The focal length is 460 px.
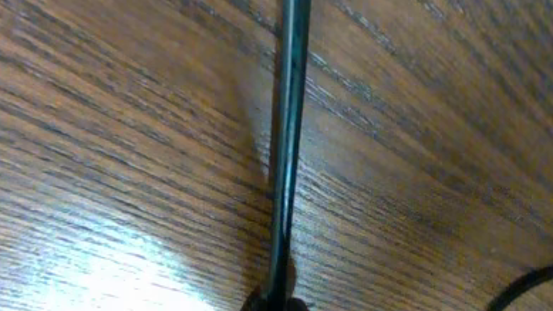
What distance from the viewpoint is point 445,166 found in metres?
0.086

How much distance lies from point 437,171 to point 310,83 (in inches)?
1.36

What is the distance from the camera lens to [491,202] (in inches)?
3.83

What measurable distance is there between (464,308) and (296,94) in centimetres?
9.1

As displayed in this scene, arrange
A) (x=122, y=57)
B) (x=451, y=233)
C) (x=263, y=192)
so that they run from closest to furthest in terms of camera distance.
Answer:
(x=122, y=57) → (x=263, y=192) → (x=451, y=233)

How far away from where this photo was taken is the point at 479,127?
0.082 meters

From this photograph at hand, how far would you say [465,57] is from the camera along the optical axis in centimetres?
7.2

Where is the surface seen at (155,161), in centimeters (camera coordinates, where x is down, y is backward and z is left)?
(0.1, -6.7, 1.7)

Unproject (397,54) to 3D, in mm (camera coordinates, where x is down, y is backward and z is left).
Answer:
(-15, -68, -18)

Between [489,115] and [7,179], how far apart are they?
0.077 meters

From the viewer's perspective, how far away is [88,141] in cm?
6.2

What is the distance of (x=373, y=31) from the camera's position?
64 mm

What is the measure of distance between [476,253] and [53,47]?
9.9 centimetres

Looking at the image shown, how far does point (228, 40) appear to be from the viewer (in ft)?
0.194

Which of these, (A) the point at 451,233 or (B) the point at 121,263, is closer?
(B) the point at 121,263

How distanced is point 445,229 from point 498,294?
43 mm

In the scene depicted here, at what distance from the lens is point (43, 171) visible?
63 millimetres

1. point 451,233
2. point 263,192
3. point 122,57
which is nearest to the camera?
point 122,57

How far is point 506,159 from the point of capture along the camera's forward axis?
90 mm

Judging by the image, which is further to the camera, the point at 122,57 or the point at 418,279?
the point at 418,279

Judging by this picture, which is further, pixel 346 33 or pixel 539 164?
pixel 539 164

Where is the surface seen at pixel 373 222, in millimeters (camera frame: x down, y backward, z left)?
(13, -90, -19)
